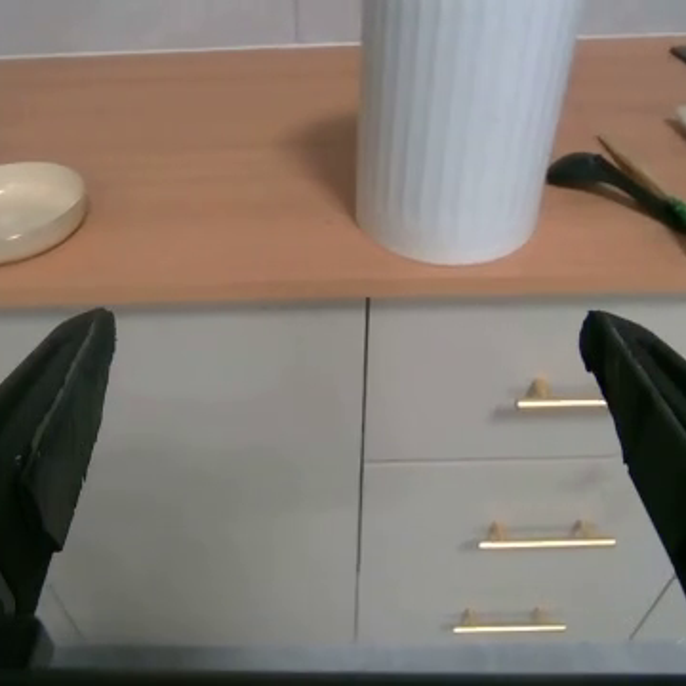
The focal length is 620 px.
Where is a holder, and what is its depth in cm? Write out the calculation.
Location: (465, 117)
Edges: (359, 126), (556, 134)
Span in pixels = √((556 − 359)² + (134 − 126)²) = 197 px
Real span ≈ 12.2 cm
Depth = focal length × real span ÷ span in pixels = 620 × 12.2 ÷ 197 = 38.4 cm
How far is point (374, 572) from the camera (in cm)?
69.0
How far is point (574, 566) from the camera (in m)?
0.692
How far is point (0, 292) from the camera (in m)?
0.408
